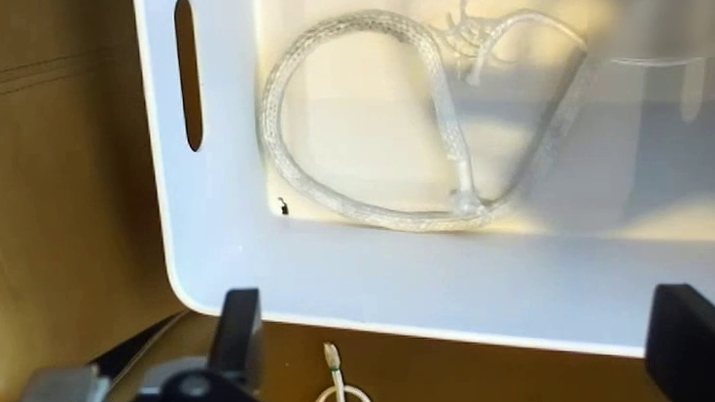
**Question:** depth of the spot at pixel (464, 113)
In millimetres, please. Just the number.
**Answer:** 532

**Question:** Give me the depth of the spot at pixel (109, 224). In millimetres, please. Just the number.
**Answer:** 468

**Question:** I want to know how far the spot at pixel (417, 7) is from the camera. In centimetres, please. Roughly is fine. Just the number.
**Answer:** 52

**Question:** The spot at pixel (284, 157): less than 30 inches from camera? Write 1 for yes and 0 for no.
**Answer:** 1

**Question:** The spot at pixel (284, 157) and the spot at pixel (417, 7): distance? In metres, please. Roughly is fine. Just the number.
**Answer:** 0.15

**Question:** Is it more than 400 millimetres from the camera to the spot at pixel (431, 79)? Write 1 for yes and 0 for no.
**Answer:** 1

